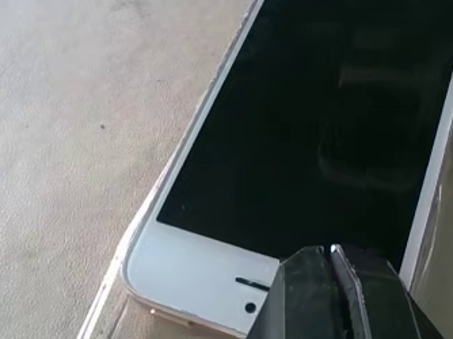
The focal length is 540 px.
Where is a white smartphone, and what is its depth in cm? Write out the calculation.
Location: (313, 144)
Endpoints: (202, 102), (443, 162)
Size in the image = sqrt((443 - 202)^2 + (162 - 102)^2) = 248 px
Real size ≈ 5.8 cm
Distance from the camera = focal length * real size / size in the image = 540 * 5.8 / 248 = 12.6 cm
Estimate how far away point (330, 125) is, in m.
0.123
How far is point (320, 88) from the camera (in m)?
0.126
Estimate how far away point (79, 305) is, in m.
0.121
